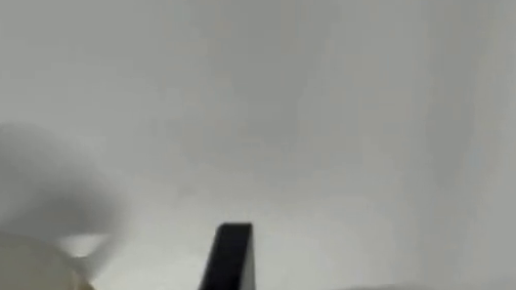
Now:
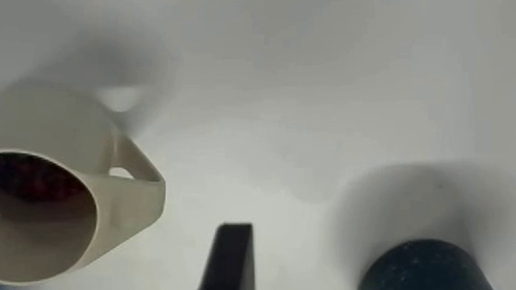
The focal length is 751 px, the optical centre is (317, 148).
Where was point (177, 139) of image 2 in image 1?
[132, 279]
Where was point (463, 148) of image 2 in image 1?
[401, 272]
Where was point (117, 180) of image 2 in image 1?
out of view
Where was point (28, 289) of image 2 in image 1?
out of view
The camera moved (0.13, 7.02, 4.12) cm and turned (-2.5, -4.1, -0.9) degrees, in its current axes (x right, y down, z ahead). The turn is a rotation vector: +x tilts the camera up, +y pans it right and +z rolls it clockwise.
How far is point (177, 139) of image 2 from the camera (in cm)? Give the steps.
Match in image 1: (132, 279)
Lens distortion: small
Corrected for the turn = (132, 279) rotated by (2.5, 4.1, 0.9) degrees = (187, 241)
Parallax in y = 241 - 139 = 102 px
Pixels from centre = 241 - 148 = 93 px
Depth = (focal length * move down - pixels from centre * move ahead) / parallax = (751 * 7.02 - 93 * 4.12) / 102 = (5272.02 - 383.16) / 102 = 4888.86 / 102 = 47.9 cm
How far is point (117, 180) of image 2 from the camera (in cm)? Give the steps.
Match in image 1: out of view, so can't triangulate
Estimated depth ~ 38.3 cm
